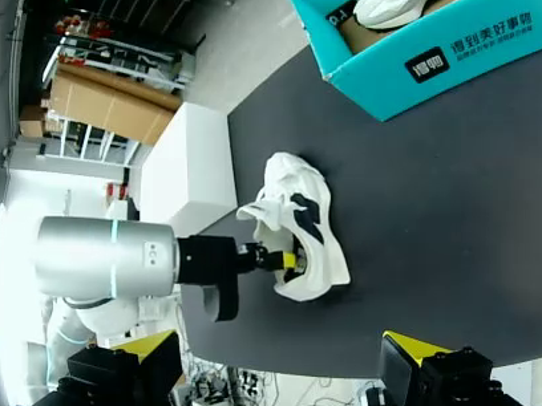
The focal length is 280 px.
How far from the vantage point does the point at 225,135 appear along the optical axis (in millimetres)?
774

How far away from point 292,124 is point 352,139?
16.5 cm

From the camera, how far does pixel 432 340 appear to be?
1.044ft

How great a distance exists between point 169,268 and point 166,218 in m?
0.426

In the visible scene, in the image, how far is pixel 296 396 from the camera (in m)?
1.367

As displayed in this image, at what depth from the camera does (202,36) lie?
330.5cm

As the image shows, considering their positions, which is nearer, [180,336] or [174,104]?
[180,336]

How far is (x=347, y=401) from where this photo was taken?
3.683 ft

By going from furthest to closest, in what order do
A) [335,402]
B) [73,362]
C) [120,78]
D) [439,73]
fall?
1. [120,78]
2. [335,402]
3. [439,73]
4. [73,362]

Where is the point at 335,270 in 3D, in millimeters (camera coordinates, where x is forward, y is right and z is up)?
(440, 105, -108)

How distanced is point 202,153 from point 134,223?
407 mm

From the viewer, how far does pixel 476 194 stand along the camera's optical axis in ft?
1.015

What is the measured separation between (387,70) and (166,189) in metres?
0.605

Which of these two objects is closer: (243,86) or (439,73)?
(439,73)

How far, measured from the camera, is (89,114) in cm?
295.0

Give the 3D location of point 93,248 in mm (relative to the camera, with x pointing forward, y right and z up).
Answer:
(265, -198, -45)

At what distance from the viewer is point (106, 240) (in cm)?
27.7

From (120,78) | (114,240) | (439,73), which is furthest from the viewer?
(120,78)

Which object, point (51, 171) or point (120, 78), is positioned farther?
point (51, 171)

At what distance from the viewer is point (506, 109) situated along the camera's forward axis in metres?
0.278

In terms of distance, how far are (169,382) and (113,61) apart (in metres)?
3.666

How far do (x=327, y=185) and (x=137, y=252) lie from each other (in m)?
0.346

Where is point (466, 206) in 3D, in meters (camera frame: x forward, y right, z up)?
(0.318, 0.267, 0.004)
